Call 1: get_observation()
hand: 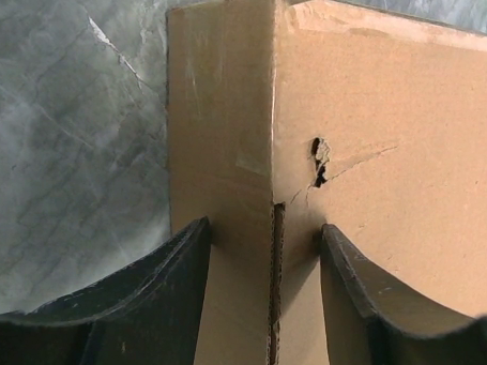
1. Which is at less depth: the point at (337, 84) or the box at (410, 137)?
point at (337, 84)
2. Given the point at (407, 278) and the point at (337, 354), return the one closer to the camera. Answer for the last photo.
point at (337, 354)
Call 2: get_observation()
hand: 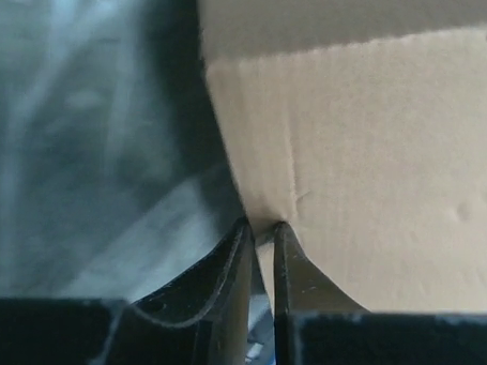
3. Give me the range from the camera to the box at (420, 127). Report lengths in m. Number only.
0.117
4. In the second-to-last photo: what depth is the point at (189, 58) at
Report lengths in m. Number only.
0.148
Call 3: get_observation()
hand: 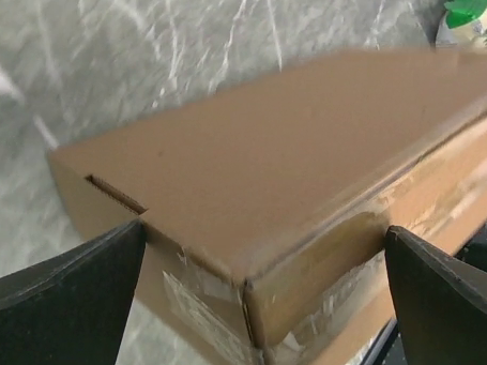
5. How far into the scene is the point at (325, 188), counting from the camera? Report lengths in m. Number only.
0.143
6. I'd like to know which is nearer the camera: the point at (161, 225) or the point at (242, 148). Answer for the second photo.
point at (242, 148)
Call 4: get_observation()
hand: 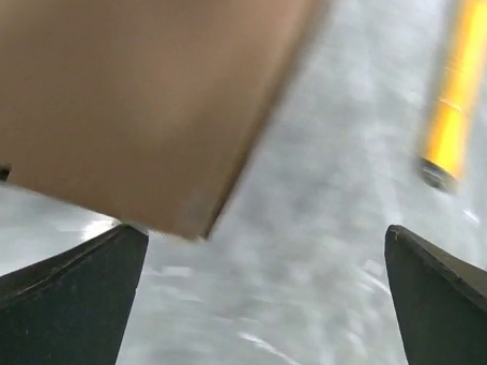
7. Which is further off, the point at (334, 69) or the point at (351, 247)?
point at (351, 247)
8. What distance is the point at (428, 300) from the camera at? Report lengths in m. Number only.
0.101
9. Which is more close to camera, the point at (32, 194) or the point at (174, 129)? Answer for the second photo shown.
point at (32, 194)
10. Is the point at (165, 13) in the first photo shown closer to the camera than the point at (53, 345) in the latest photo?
No.
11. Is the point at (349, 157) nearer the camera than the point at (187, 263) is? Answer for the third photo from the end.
Yes.
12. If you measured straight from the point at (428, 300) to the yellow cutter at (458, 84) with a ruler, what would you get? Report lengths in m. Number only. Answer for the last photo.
0.205
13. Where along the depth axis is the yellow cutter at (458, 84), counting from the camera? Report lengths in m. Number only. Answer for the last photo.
0.258
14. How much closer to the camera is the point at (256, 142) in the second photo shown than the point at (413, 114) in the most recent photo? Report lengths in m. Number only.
0.148
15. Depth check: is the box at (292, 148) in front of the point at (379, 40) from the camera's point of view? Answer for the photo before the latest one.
Yes.
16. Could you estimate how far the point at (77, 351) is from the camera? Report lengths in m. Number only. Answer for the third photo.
0.104
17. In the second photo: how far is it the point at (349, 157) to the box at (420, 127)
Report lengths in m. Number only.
0.022
